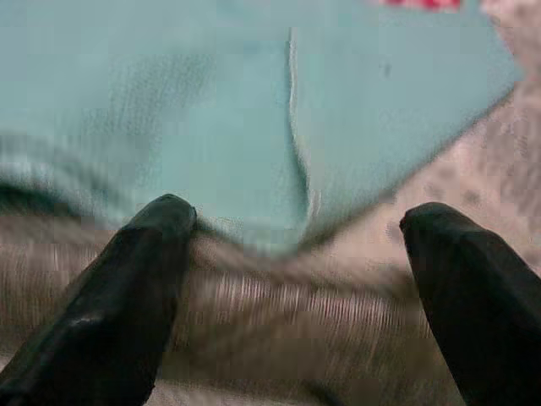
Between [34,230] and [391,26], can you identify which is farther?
[391,26]

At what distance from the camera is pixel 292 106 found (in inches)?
5.79

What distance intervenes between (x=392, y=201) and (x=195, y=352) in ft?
0.30

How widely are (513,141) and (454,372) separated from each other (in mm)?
141

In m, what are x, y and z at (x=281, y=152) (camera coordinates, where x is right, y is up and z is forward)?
(0.004, 0.017, 0.130)

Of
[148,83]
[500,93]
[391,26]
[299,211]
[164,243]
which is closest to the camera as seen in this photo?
[164,243]

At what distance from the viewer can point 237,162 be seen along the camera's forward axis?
0.411 feet

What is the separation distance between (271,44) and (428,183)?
10.6cm

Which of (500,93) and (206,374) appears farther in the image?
(500,93)

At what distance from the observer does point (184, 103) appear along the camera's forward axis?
13.8 cm

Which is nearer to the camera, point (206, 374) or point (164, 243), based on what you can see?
point (164, 243)

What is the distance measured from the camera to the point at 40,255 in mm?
108

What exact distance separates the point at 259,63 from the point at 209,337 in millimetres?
124

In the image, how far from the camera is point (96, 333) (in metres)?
0.05

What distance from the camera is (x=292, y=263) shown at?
0.363 ft

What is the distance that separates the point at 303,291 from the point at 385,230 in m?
0.04

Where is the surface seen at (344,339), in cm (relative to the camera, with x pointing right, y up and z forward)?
(2.4, -4.8, 11.4)

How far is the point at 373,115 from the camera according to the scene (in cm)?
15.3

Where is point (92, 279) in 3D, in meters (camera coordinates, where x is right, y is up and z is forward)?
(-0.032, -0.015, 0.061)

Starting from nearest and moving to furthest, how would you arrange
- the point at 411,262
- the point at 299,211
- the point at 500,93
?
the point at 411,262, the point at 299,211, the point at 500,93

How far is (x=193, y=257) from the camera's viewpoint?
0.357 ft

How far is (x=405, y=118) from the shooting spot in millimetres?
155

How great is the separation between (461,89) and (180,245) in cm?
16.4
